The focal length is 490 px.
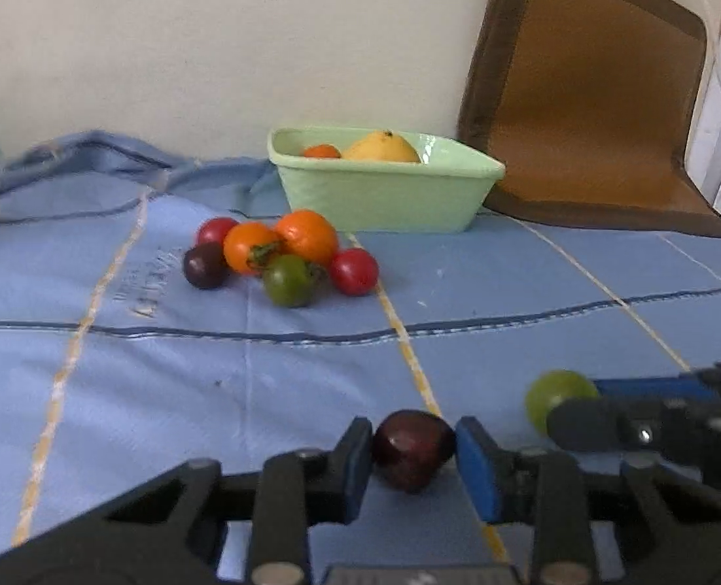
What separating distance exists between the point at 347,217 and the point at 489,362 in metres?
0.160

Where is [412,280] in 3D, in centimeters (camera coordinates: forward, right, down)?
(28.3, 3.0, -0.7)

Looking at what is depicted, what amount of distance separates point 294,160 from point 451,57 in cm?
24.7

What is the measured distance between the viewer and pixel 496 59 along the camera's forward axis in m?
0.436

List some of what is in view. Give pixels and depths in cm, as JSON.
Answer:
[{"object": "big yellow fruit", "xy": [381, 148], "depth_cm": 35.6}, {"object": "pale green basket", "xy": [383, 195], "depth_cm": 32.6}, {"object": "blue cloth", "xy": [148, 378], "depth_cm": 18.9}, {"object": "brown cushion", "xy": [593, 97], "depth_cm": 48.2}, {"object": "dark purple tomato", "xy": [413, 450], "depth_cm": 13.9}]

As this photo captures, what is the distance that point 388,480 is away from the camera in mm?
147

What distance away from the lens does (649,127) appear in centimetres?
53.2

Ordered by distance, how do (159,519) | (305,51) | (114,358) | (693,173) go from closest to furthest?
(159,519), (114,358), (305,51), (693,173)

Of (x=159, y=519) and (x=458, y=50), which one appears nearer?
(x=159, y=519)

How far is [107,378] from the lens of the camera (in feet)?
0.607

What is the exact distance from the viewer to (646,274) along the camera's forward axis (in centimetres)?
33.1

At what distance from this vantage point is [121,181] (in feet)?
1.220

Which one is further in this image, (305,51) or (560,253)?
(305,51)

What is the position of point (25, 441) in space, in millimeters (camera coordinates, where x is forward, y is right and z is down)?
(150, -132, 54)

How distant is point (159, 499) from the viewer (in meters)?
0.080

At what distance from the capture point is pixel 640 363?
226 millimetres

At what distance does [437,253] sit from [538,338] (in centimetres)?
10.2

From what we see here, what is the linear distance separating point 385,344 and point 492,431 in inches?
2.64
